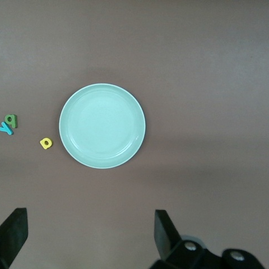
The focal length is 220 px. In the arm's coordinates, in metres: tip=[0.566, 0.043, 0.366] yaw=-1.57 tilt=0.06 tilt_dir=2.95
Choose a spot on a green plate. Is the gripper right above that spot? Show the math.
Green plate: at (102, 125)
Going straight down, the gripper lands at: (103, 133)
Offset right in the picture ≈ 0.000 m
Offset up in the picture ≈ 0.020 m
Picture right, in the arm's axes = (cos(yaw), sin(yaw)) = (cos(-1.57), sin(-1.57)) = (0.001, -1.000)
Picture up, in the arm's axes = (-sin(yaw), cos(yaw)) = (1.000, 0.001)
Move = offset right × picture right + offset up × picture up = 0.000 × (0.001, -1.000) + 0.020 × (1.000, 0.001) = (0.020, 0.000) m
Target = tip + move = (0.566, 0.043) + (0.020, 0.000) = (0.586, 0.043) m
Length of the move = √(0.020² + 0.000²) = 0.02000 m
Lined up (within 0.02 m)? 0.02000 ≥ 0.02, so no
